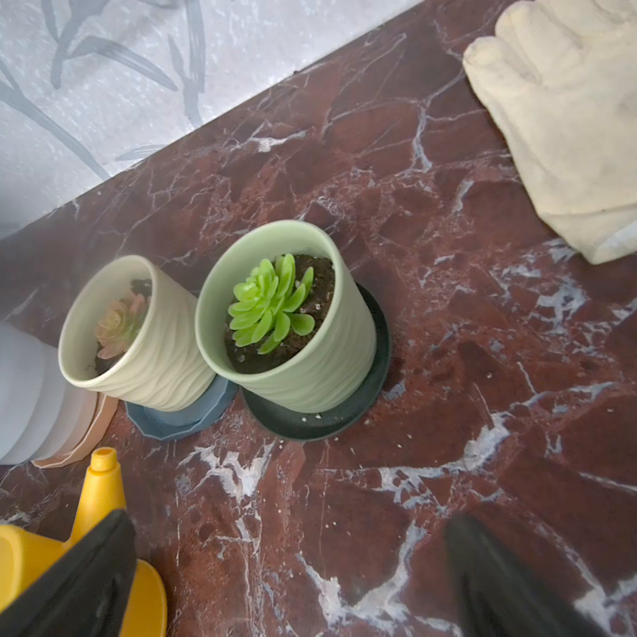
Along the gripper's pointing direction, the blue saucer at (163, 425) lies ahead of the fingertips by 19.6 centimeters.
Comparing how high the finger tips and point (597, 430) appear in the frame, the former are lower.
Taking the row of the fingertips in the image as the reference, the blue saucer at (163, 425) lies above it.
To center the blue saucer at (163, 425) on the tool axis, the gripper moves 11.8 centimeters to the left and 14.5 centimeters down.
